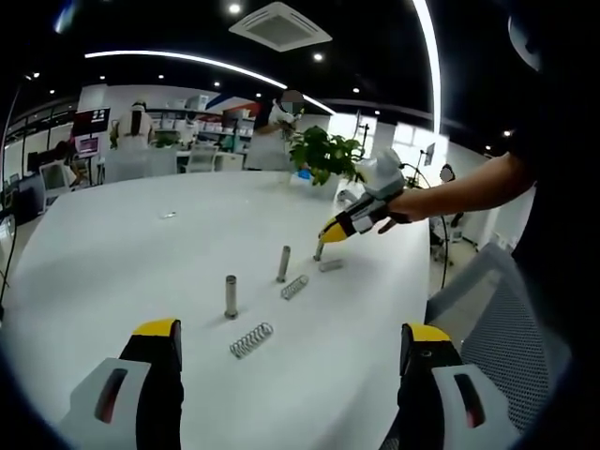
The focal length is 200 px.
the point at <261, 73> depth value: 3.657 m
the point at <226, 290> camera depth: 0.196 m
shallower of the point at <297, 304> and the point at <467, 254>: the point at <297, 304>
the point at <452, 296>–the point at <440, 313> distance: 0.038 m
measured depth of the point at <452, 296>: 0.263 m
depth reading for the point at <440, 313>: 0.272 m
